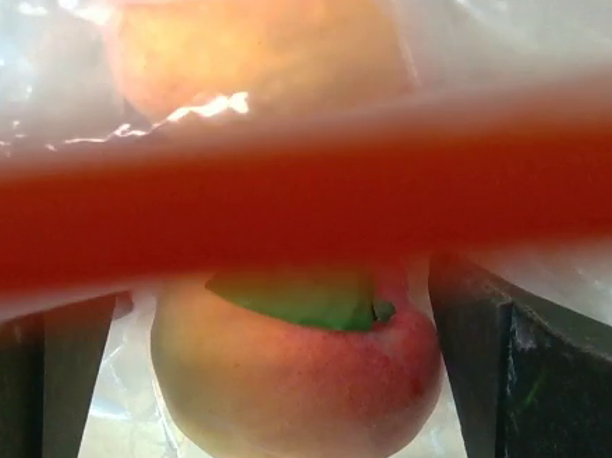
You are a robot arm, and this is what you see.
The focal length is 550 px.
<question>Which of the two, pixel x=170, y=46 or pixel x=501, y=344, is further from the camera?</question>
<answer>Pixel x=170, y=46</answer>
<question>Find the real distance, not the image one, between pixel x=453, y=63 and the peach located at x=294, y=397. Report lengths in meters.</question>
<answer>0.096 m</answer>
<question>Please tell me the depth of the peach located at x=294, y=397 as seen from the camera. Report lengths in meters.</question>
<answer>0.119 m</answer>
